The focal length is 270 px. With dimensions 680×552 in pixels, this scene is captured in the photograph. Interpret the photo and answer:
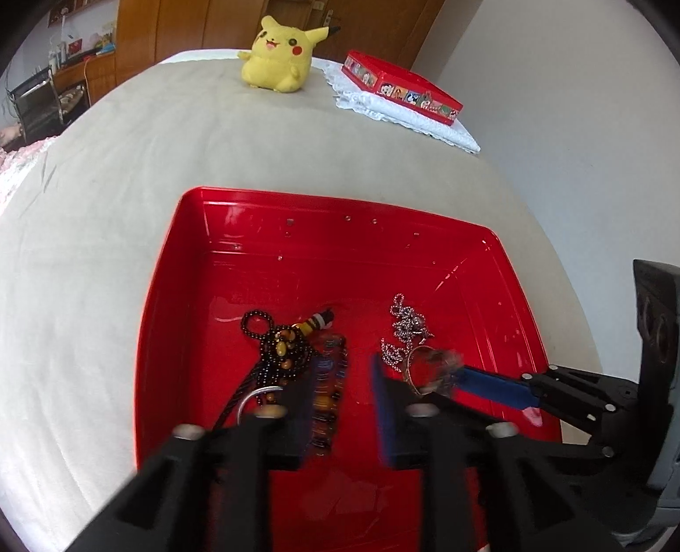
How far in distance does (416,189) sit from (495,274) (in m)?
0.180

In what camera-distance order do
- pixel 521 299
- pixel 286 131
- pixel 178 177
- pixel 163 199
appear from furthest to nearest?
pixel 286 131
pixel 178 177
pixel 163 199
pixel 521 299

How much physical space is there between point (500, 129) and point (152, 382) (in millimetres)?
1603

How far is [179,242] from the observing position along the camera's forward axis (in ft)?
0.456

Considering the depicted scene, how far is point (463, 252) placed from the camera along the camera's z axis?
0.777ft

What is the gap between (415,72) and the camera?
6.065 feet

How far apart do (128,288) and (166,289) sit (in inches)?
3.12

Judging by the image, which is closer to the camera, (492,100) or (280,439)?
(280,439)

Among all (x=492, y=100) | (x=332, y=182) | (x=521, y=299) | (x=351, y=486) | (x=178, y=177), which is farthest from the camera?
(x=492, y=100)

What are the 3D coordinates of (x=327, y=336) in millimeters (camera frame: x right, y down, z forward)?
(-9, 44, 190)

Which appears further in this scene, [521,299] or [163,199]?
[163,199]

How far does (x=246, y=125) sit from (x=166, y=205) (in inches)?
7.24

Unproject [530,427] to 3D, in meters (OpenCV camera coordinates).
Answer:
(0.147, 0.114, 0.144)

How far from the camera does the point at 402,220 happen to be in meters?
0.200

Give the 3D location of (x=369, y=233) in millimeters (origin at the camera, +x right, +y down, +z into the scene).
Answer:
(23, -33, 207)

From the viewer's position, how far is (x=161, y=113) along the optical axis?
29.8 centimetres

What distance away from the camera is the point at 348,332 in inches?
7.78

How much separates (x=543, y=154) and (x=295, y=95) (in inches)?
43.28

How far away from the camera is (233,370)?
0.158 m

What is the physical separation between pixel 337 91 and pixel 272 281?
49.0cm

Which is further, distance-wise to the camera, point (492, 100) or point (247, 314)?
point (492, 100)

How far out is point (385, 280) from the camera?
0.234m

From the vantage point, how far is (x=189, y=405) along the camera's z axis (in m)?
0.135
